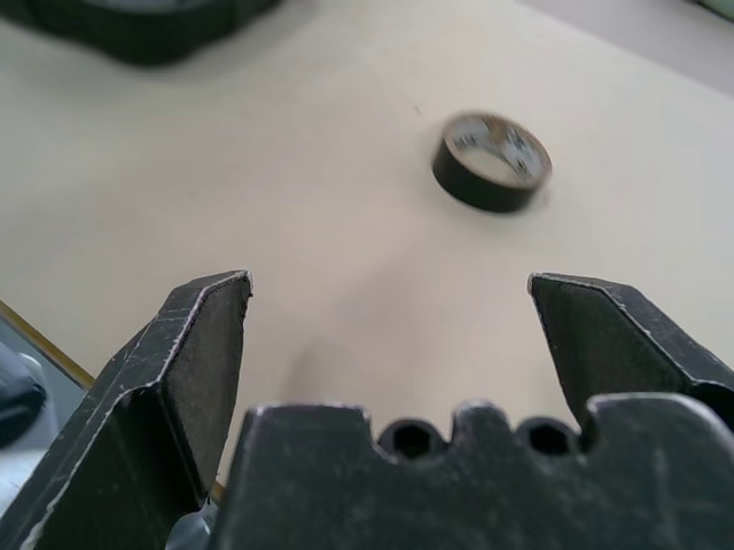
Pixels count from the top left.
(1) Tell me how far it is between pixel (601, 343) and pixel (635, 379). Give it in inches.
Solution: About 0.4 inches
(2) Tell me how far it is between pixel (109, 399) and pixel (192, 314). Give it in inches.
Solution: About 0.7 inches
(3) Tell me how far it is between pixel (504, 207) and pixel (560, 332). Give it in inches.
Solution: About 4.4 inches
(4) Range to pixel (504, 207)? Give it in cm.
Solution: About 19.6 centimeters
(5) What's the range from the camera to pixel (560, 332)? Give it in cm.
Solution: About 9.4 centimeters
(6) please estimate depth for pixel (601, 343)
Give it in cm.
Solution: About 7.7 centimeters
